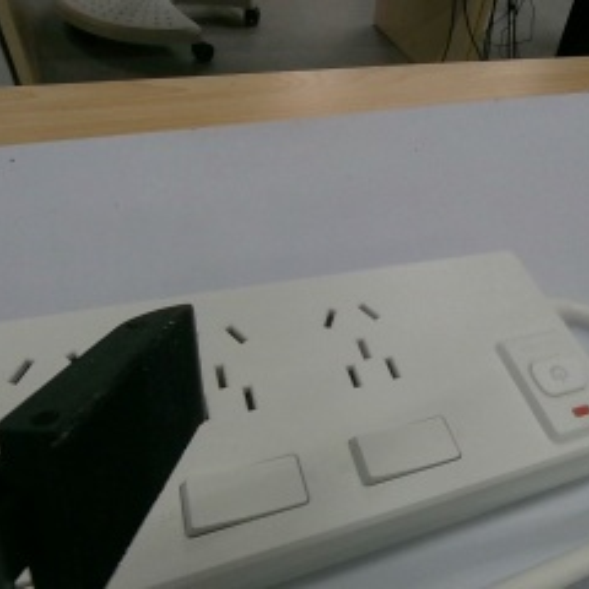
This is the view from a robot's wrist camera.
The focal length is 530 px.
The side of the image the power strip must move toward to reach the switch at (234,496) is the left.
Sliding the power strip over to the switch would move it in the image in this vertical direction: down.
